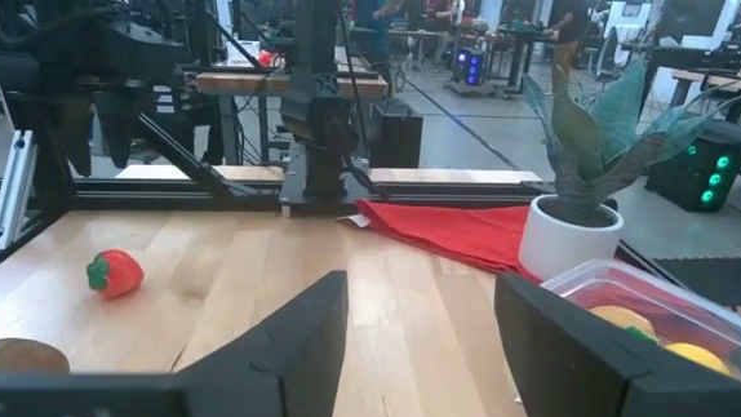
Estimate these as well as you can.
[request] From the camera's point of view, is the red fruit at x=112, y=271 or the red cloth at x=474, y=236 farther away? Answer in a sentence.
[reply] Between the red cloth at x=474, y=236 and the red fruit at x=112, y=271, the greater distance from the camera belongs to the red cloth.
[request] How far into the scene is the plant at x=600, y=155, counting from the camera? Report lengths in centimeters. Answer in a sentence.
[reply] The z-distance from the camera to the plant at x=600, y=155 is 40.8 centimeters.
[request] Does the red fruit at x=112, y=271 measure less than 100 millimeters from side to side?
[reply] Yes.
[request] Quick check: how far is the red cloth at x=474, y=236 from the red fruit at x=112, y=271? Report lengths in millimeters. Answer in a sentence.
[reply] The distance separating the red cloth at x=474, y=236 and the red fruit at x=112, y=271 is roughly 408 millimeters.
